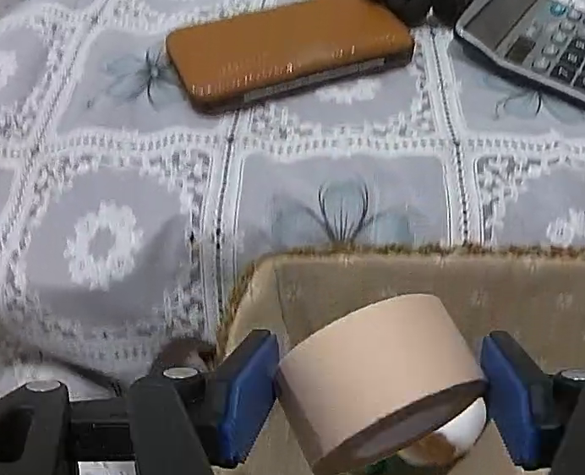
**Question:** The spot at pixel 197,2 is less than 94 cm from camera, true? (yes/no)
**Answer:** yes

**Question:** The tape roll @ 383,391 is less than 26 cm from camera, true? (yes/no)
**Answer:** yes

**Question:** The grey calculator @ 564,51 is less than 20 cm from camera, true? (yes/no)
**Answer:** no

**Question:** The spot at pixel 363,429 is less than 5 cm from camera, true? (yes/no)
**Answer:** no

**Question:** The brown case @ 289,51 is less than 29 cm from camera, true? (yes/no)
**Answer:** no

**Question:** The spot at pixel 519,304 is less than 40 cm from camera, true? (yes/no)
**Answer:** yes

